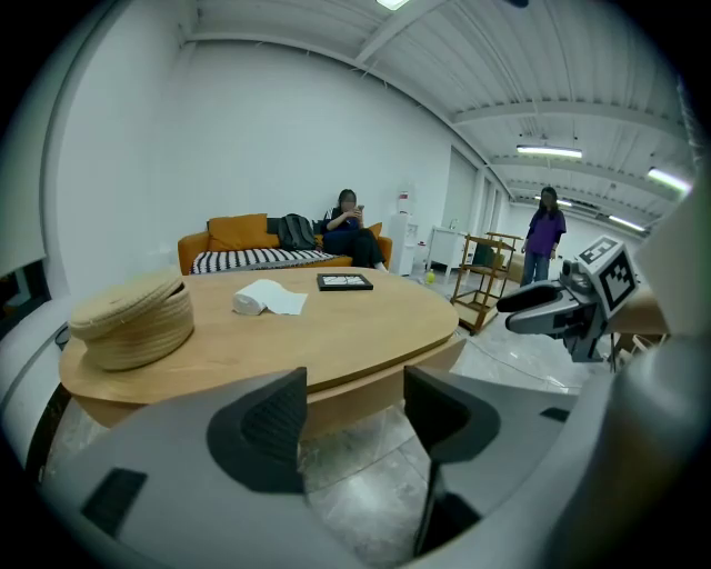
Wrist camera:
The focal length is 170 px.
Operator: Given the seated person at pixel <347, 223> and the surface at <484, 376>, return the one closer to the camera.
1) the surface at <484, 376> 2) the seated person at pixel <347, 223>
Robot: 1)
Operator: From where the camera stands, is the surface at <451, 205> or the surface at <377, 359> closer?
1) the surface at <451, 205> 2) the surface at <377, 359>
Robot: 2)
Operator: Quick one: depth of the surface at <278, 227>?
1) 144 centimeters 2) 68 centimeters
Robot: 1)
Operator: Estimate how far from the lens the surface at <408, 170> is.
1) 206 centimeters 2) 27 centimeters 3) 105 centimeters 4) 54 centimeters
Robot: 1)
